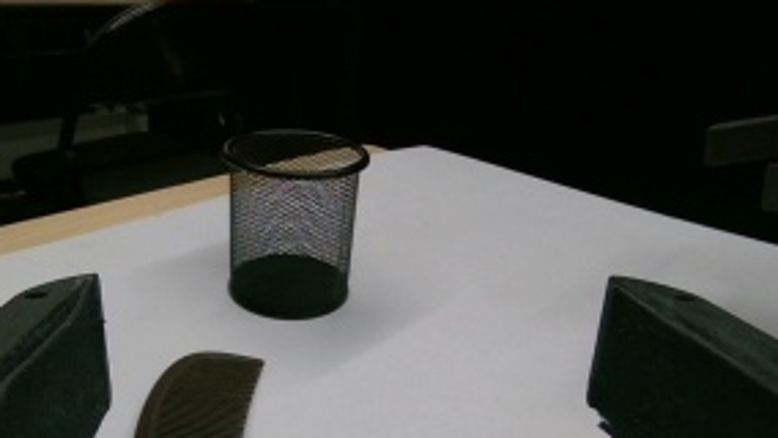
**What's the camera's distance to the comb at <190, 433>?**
28.0 centimeters

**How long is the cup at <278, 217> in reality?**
13.0 centimeters

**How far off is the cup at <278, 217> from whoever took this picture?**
35.1 centimeters

